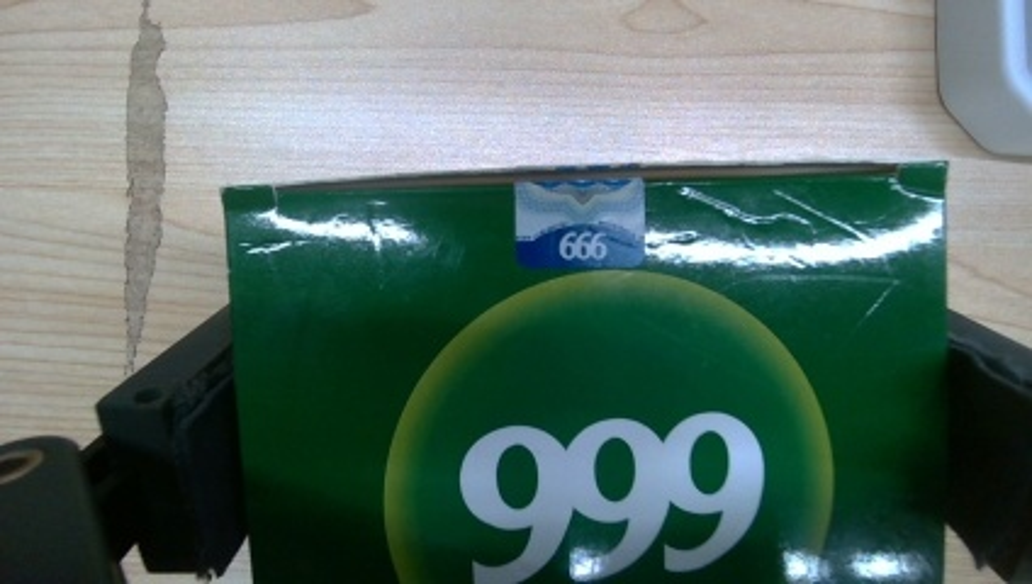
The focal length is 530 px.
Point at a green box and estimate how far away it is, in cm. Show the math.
Pixel: (646, 412)
Endpoints: (238, 375), (941, 372)
Apparent size = sqrt((941 - 238)^2 + (375 - 372)^2) = 703 px
Actual size ≈ 8.9 cm
Distance from the camera = focal length * actual size / apparent size = 530 * 8.9 / 703 = 6.7 cm
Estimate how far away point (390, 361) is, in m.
0.065
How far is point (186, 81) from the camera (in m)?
0.128
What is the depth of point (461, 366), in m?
0.065
